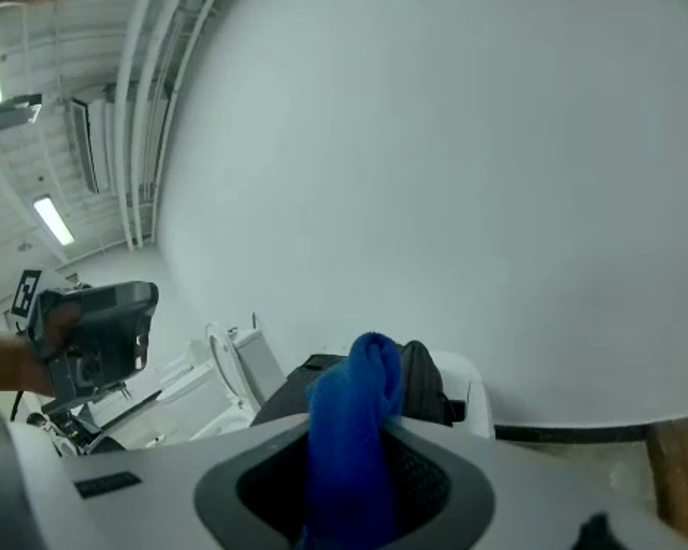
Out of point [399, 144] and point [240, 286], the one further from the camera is point [240, 286].
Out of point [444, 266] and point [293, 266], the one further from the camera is point [293, 266].
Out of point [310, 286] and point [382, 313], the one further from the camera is point [310, 286].
